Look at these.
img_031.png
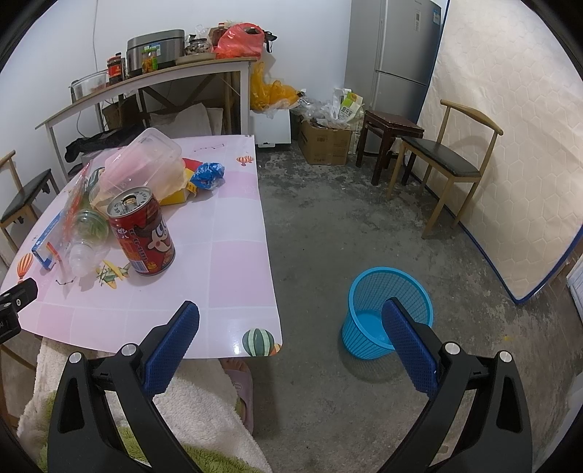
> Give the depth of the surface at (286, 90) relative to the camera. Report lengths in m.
1.518 metres
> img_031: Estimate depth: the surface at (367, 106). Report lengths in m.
1.450 metres
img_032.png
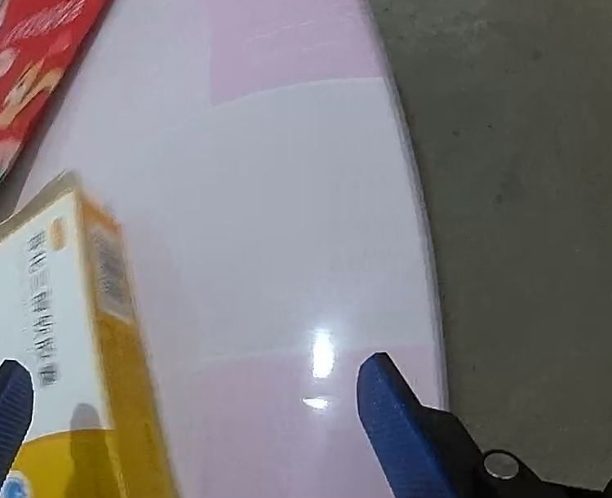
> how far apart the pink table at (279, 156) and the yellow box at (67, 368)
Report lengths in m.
0.103 metres
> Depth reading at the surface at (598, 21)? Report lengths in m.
0.652 metres
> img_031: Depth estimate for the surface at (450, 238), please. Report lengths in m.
1.040 metres
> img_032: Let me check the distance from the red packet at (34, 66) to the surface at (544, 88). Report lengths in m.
0.664 metres
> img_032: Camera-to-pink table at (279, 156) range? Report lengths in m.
0.181 metres
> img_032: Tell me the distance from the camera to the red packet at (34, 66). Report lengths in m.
0.262 metres
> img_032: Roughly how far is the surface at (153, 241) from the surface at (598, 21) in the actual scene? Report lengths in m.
0.801 metres
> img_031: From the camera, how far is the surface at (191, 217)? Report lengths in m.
0.316 metres
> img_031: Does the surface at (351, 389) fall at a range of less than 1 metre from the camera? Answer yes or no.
Yes
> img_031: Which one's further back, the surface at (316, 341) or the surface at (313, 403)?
The surface at (316, 341)
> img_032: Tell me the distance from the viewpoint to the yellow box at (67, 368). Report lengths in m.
0.133 metres
